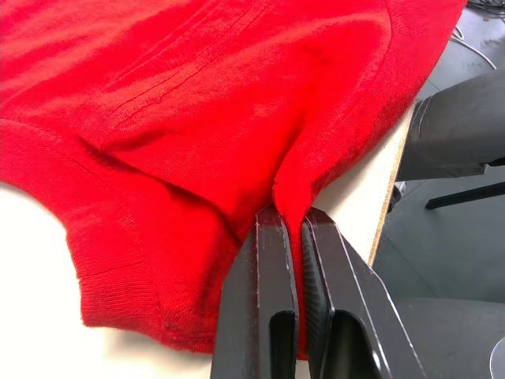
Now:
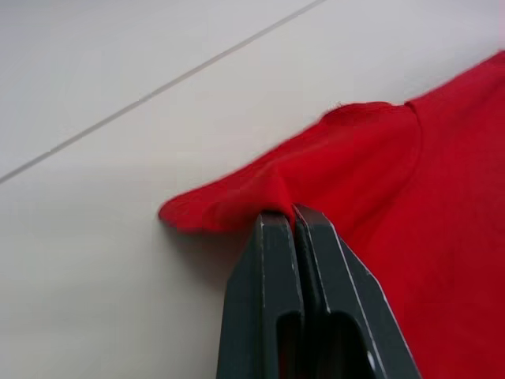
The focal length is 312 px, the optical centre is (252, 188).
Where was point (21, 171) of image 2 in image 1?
out of view
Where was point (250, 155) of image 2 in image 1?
out of view
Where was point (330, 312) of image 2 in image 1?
on the gripper
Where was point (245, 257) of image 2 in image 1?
on the gripper
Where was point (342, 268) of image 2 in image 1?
on the gripper
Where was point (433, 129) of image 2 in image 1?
out of view
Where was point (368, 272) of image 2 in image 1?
on the gripper
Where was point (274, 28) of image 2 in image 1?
out of view
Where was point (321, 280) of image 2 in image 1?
on the gripper
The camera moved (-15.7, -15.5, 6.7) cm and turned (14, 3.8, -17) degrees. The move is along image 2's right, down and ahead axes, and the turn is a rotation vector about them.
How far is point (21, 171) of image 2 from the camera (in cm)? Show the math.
Same point in image 1: out of view, so can't triangulate
Depth ≈ 15.3 cm
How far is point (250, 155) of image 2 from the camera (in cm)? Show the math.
Same point in image 1: out of view, so can't triangulate
Depth ≈ 16.4 cm
